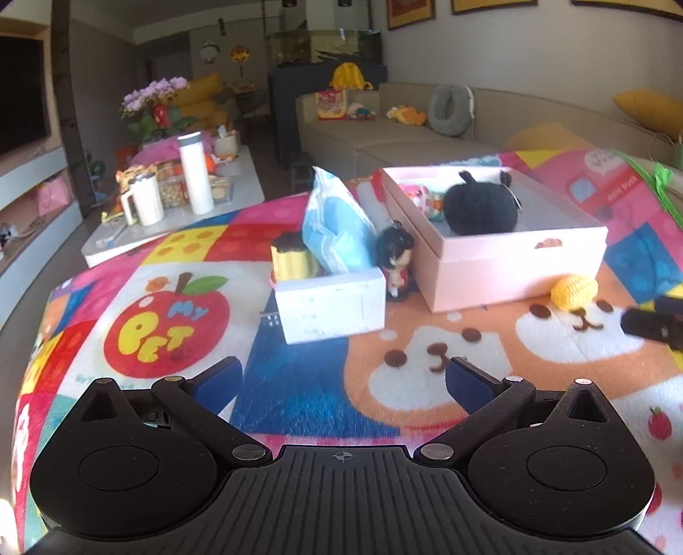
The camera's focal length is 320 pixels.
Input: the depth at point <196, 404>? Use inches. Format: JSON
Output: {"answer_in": 3.1}
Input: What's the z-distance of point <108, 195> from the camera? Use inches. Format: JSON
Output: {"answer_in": 100.3}
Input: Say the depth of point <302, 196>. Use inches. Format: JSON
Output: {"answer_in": 19.5}
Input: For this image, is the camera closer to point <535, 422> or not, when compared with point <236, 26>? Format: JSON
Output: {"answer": true}
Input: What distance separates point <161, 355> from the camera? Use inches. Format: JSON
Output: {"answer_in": 9.1}
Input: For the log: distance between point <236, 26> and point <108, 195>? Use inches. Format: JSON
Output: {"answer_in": 155.6}
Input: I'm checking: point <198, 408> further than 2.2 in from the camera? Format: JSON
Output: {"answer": true}
